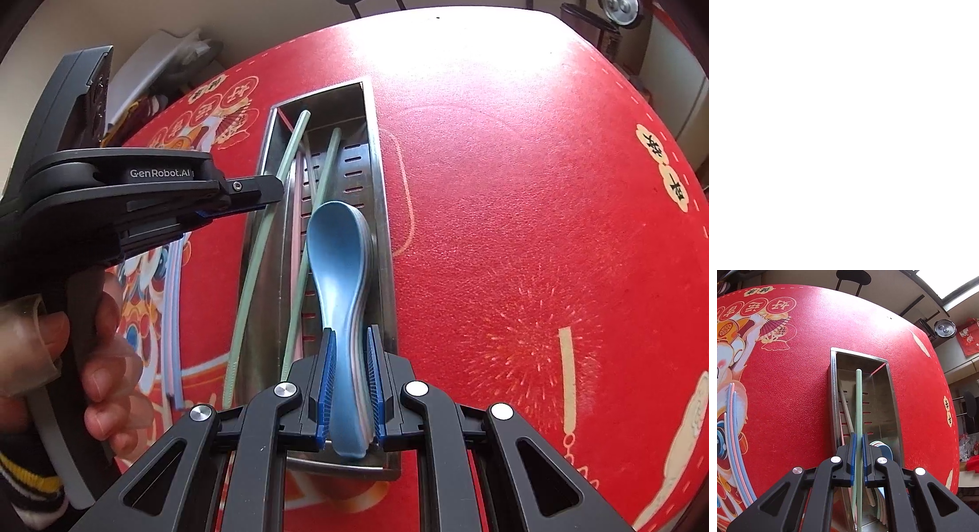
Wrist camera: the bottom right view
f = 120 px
> From where this photo was taken, how far away is the steel utensil tray at (833, 391)?
About 5.4 inches
> For this photo, is the spot at (783, 367) or the spot at (789, 319) closer to the camera?
The spot at (783, 367)
> The steel utensil tray at (833, 391) to the pale green chopstick at (858, 399), how far?
About 1.2 inches
> What's the distance between the spot at (789, 319) and the spot at (783, 367)?
About 4.6 inches
> what is distance of the pale green chopstick at (858, 399) to the camera
About 5.6 inches
> what is the distance from camera to the spot at (931, 315) minus the distance to the spot at (845, 344)
About 28.9 inches
> How much distance separates the camera from the spot at (778, 330)?
About 6.7 inches
> When you look at this photo, can you tell me which of the two, the spot at (800, 326) or the spot at (788, 454), is positioned farther away from the camera that took it?
The spot at (800, 326)
